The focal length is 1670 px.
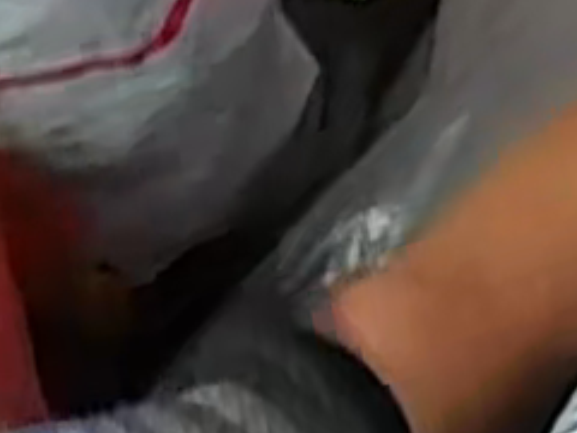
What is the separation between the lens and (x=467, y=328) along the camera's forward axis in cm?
37.8

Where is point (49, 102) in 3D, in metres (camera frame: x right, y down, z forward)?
(-0.099, -0.047, 0.689)

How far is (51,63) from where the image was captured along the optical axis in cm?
66.0

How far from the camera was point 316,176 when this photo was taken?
119.3 centimetres

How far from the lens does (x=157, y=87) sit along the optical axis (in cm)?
70.3

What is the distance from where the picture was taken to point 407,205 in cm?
88.7

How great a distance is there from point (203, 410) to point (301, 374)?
2.2 centimetres

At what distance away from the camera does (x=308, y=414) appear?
0.346m

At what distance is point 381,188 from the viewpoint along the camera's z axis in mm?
889

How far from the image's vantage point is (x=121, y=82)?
68.8cm

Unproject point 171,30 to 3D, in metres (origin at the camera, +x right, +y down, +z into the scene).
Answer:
(-0.047, -0.075, 0.681)

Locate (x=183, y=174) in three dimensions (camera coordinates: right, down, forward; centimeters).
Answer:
(-5.1, -2.0, 82.0)

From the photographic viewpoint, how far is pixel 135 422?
0.340 metres
